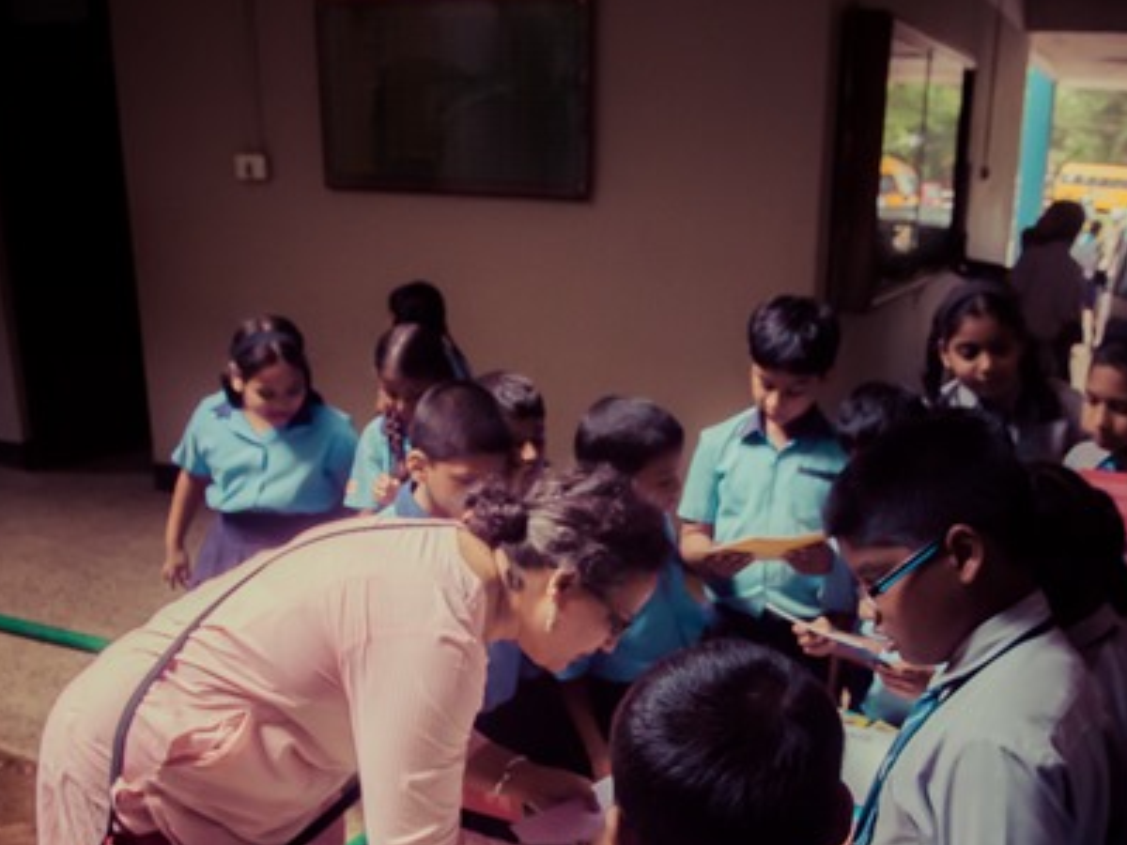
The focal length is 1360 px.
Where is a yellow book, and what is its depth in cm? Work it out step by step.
Position in the image: (767, 547)
Edges: (708, 553), (824, 539)
Apparent size = √((824 - 708)² + (553 - 539)²) = 117 px
Real size ≈ 21.7 cm
Depth = focal length × real size / apparent size = 1360 × 21.7 / 117 = 252.2 cm
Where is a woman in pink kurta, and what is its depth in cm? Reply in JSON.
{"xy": [345, 699], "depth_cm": 169.0}
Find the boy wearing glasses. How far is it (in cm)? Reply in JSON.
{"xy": [979, 733], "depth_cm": 137.4}
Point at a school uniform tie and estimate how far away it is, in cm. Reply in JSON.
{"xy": [877, 784], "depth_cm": 156.8}
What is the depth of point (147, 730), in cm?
167.4
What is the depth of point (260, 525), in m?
3.07
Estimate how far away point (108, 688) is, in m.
1.71
